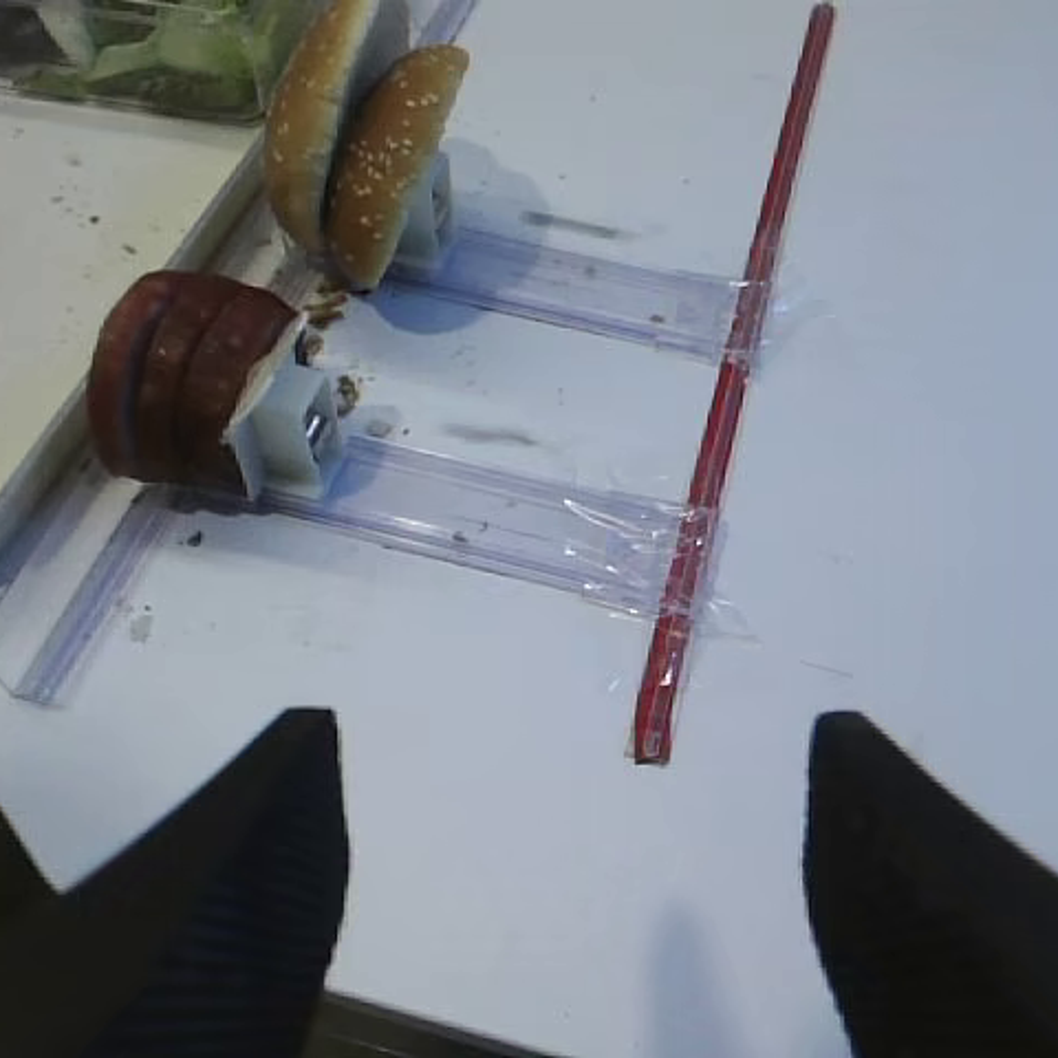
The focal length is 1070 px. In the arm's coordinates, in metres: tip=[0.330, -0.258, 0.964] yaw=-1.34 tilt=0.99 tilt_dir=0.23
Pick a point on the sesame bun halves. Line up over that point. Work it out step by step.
Sesame bun halves: at (360, 139)
Where the gripper would land: (562, 1043)
Gap right in the image ≈ -0.065 m
Gap up in the image ≈ 0.238 m
Image right, in the arm's axes = (cos(yaw), sin(yaw)) = (cos(-1.34), sin(-1.34)) = (0.229, -0.973)
Image up, in the arm's axes = (-sin(yaw), cos(yaw)) = (0.973, 0.229)
Move = gap right × image right + gap up × image up = -0.065 × (0.229, -0.973) + 0.238 × (0.973, 0.229) = (0.217, 0.118) m
New position = tip + move = (0.330, -0.258) + (0.217, 0.118) = (0.547, -0.140) m
Distance to move = √(0.217² + 0.118²) = 0.247 m
Lined up before moving (within 0.02 m)? 0.247 ≥ 0.02, so no
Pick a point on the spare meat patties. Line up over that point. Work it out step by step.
Spare meat patties: at (188, 380)
Where the gripper would land: (562, 1043)
Gap right in the image ≈ -0.105 m
Gap up in the image ≈ 0.155 m
Image right, in the arm's axes = (cos(yaw), sin(yaw)) = (cos(-1.34), sin(-1.34)) = (0.229, -0.973)
Image up, in the arm's axes = (-sin(yaw), cos(yaw)) = (0.973, 0.229)
Move = gap right × image right + gap up × image up = -0.105 × (0.229, -0.973) + 0.155 × (0.973, 0.229) = (0.127, 0.138) m
New position = tip + move = (0.330, -0.258) + (0.127, 0.138) = (0.457, -0.120) m
Distance to move = √(0.127² + 0.138²) = 0.188 m
Lined up before moving (within 0.02 m)? 0.188 ≥ 0.02, so no
